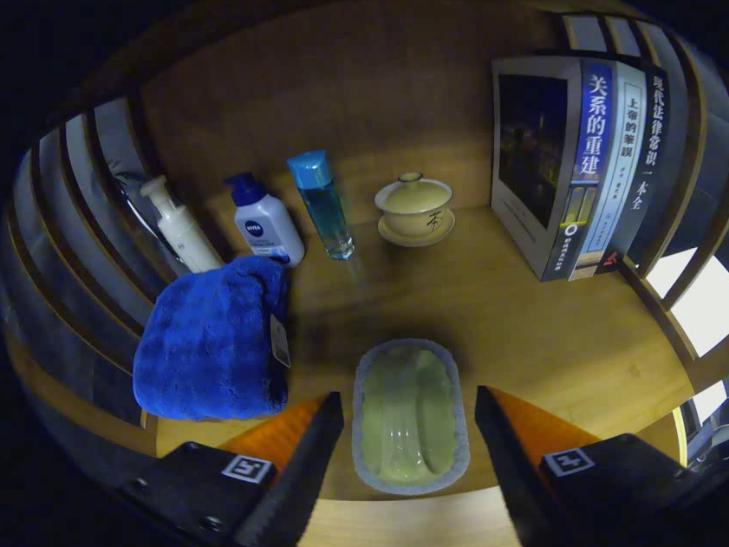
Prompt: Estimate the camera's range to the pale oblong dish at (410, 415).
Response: around 13.5 cm

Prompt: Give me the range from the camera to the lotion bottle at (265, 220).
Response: around 28.3 cm

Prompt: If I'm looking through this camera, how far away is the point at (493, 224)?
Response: around 32.3 cm

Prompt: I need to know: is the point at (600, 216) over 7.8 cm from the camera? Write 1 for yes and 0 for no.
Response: 1

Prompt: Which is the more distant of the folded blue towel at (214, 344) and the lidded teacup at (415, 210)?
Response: the lidded teacup

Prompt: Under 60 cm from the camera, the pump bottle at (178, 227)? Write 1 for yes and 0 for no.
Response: 1

